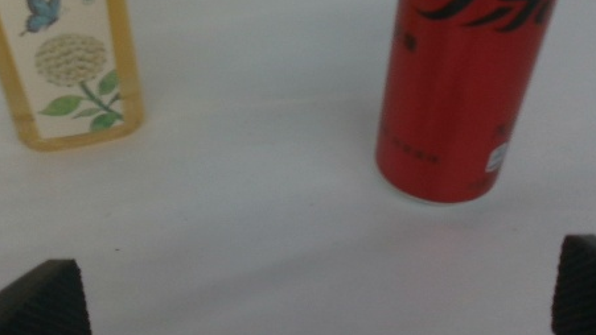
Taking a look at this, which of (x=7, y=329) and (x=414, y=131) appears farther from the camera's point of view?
(x=414, y=131)

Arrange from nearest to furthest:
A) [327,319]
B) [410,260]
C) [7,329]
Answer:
[7,329] < [327,319] < [410,260]

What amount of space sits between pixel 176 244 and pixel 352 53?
16.9 centimetres

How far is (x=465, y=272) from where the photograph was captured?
23.5 cm

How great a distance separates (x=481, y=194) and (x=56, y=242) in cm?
18.0

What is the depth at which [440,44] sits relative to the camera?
21.0 centimetres

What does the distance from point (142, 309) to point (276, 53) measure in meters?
0.184

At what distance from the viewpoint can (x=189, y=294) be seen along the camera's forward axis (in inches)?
8.89

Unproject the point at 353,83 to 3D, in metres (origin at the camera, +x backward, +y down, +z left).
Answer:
(-0.330, -0.047, -0.031)

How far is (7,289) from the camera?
102mm

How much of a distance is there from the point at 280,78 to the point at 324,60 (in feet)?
0.103

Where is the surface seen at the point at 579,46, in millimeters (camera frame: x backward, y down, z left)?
(-358, -73, -169)

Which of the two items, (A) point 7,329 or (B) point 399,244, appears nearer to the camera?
(A) point 7,329

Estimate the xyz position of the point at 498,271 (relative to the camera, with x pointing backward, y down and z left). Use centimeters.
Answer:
(-23.6, 4.1, -7.9)

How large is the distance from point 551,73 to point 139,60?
0.776ft

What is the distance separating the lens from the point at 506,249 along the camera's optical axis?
0.801ft

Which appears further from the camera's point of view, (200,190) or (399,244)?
(200,190)

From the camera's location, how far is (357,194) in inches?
10.51

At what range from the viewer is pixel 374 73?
0.338m

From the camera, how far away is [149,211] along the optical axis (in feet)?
0.847

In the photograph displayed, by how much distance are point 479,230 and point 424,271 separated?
1.35 inches

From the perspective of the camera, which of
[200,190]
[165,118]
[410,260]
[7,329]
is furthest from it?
[165,118]

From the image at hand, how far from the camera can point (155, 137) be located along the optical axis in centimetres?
29.6
